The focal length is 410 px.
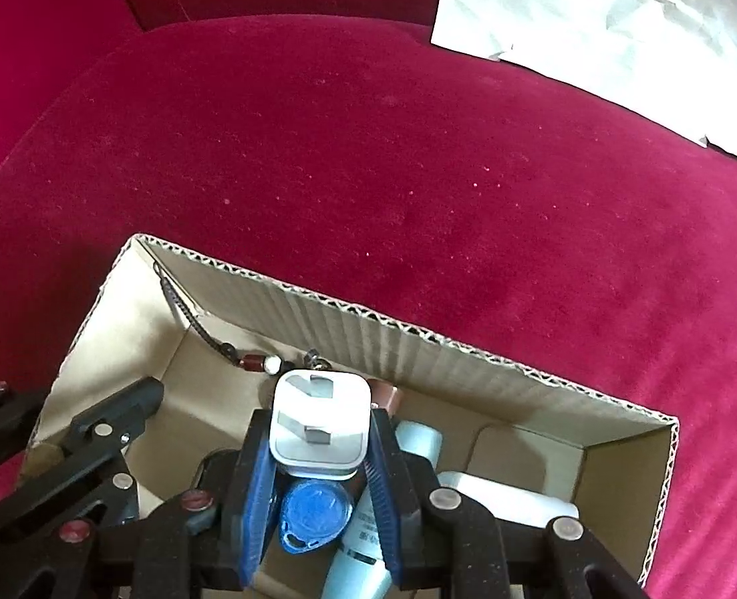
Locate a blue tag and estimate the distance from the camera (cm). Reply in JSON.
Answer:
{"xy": [314, 513], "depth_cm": 13.3}

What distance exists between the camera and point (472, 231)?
20.5cm

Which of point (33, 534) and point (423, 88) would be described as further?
point (423, 88)

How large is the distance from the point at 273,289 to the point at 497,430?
11.0 cm

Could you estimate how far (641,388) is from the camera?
0.170 meters

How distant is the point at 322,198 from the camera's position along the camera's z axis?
0.217 meters

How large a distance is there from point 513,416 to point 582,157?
6.76 inches

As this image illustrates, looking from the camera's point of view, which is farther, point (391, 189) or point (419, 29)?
point (419, 29)

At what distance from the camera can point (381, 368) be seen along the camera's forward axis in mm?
162

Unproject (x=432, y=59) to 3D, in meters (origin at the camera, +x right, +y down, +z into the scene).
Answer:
(0.052, -0.177, 0.267)

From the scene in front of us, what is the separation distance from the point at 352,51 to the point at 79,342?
0.275 metres

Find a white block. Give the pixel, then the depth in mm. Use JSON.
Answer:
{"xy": [501, 503], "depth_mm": 115}

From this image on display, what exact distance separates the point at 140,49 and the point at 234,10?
107mm

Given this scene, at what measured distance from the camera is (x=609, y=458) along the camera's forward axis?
5.34 inches

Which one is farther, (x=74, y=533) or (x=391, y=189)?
(x=391, y=189)

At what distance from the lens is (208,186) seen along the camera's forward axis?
225mm

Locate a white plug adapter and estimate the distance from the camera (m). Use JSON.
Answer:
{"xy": [320, 420], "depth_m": 0.106}

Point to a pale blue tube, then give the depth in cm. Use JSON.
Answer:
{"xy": [360, 574], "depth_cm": 12.4}

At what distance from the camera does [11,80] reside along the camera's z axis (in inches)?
9.81

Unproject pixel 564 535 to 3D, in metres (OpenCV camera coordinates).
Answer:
(0.040, 0.045, 0.065)

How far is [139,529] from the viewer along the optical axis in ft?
0.211

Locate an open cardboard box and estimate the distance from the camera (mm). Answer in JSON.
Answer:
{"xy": [460, 352], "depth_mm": 116}
